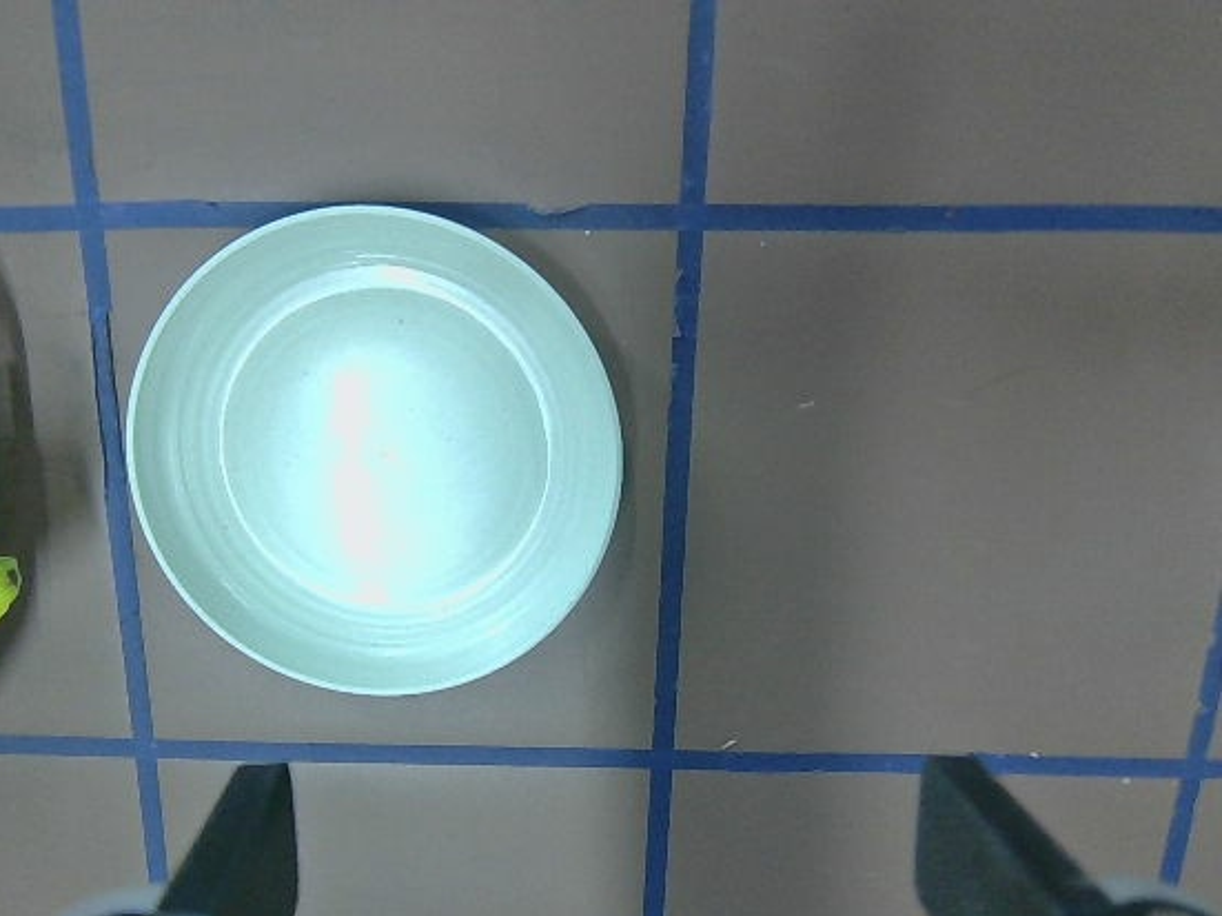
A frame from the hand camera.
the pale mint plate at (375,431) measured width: 0.20 meters
